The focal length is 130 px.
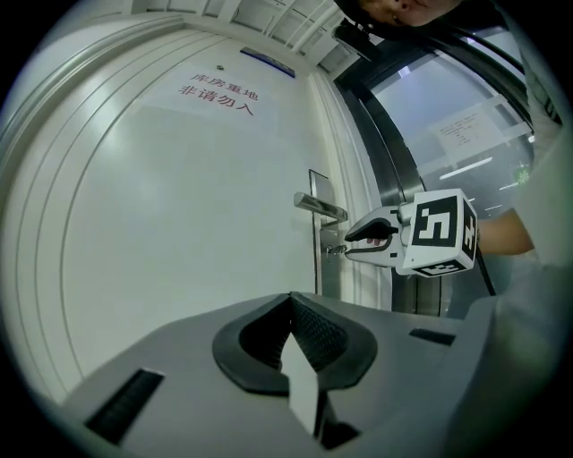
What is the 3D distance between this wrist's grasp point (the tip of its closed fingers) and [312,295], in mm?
17

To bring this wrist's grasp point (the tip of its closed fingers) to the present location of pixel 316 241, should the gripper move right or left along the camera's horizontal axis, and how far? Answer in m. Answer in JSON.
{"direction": "right", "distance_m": 0.052}

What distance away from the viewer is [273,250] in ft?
0.72

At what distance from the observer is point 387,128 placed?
563 millimetres

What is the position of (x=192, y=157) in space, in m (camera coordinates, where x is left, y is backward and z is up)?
(0.150, -0.174, 0.110)

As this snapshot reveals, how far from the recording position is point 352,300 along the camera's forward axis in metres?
0.27

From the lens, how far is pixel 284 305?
9.2 cm

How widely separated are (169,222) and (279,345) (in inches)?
7.43

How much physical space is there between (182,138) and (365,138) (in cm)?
79.7

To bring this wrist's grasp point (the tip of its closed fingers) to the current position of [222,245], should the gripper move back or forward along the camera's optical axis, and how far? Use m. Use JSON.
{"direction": "forward", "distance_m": 0.069}

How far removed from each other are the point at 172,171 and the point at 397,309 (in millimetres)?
744

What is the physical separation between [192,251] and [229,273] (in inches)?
2.31

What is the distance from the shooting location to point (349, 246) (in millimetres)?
295

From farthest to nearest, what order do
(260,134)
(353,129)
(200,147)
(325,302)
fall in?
(353,129) > (260,134) > (200,147) > (325,302)

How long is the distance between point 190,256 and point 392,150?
0.90m

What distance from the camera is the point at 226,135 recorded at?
214mm

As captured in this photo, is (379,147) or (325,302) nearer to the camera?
(325,302)

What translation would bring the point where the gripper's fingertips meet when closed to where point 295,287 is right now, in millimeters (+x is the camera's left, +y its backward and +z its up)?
(-8, -117, -54)

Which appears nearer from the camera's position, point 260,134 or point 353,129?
point 260,134

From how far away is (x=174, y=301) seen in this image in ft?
0.42

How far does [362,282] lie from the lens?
0.28 m

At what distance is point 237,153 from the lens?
22.0 centimetres

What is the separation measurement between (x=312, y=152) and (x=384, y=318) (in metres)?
0.38

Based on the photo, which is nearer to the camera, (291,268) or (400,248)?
(400,248)

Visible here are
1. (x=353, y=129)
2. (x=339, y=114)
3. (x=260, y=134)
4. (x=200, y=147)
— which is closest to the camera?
(x=200, y=147)

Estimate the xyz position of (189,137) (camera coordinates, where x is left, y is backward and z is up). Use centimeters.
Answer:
(16.6, -17.5, 15.4)

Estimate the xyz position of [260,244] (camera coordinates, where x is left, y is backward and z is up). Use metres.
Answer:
(0.041, -0.211, -0.028)
